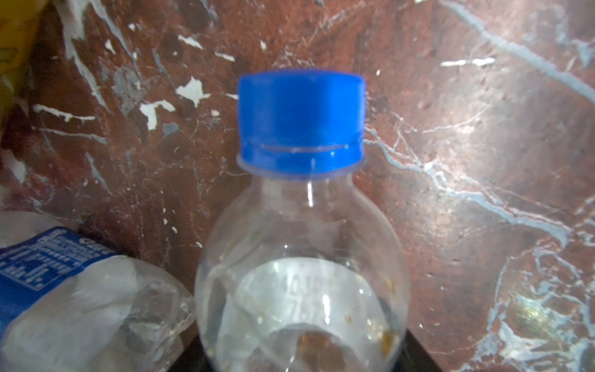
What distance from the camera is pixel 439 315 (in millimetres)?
105

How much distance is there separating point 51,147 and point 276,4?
13.2cm

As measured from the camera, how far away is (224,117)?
0.094 m

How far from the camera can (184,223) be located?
120mm

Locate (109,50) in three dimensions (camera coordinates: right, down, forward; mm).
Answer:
(-76, -52, 95)

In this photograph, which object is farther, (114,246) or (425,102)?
(114,246)

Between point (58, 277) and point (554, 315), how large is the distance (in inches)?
8.35

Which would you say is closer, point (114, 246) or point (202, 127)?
point (202, 127)

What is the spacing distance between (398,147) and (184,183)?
0.096 metres

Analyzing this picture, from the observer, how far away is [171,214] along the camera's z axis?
0.120 m

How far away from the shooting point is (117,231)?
0.133 meters

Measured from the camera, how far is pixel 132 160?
0.113m

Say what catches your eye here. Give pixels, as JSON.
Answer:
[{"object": "blue-capped bottle", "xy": [301, 261]}]

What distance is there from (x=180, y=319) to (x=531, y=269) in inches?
6.19

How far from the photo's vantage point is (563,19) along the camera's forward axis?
61 mm

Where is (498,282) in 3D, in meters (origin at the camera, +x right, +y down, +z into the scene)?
(0.084, 0.038, 0.093)

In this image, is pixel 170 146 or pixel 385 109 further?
pixel 170 146

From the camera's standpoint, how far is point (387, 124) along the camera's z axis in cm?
8.2
